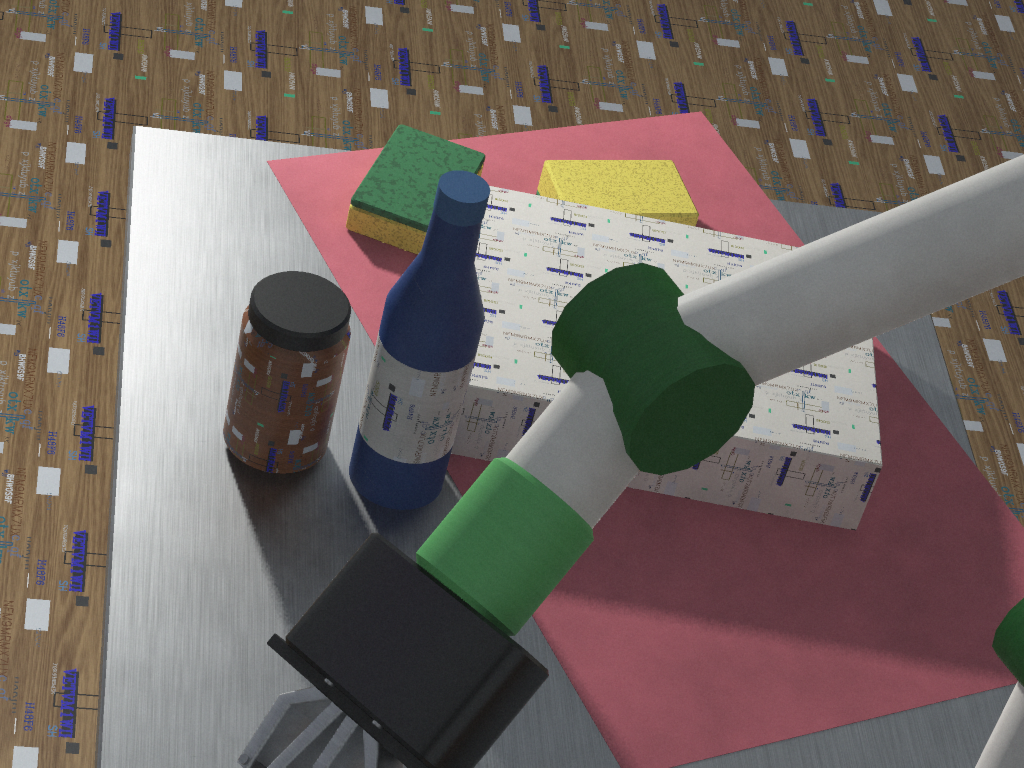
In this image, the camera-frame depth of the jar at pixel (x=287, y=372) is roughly 152 cm.
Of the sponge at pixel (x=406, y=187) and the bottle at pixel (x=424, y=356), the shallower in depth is the bottle.
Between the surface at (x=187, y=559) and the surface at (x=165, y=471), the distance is 7 cm.
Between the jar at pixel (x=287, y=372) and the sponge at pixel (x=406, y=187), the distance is 30 cm.
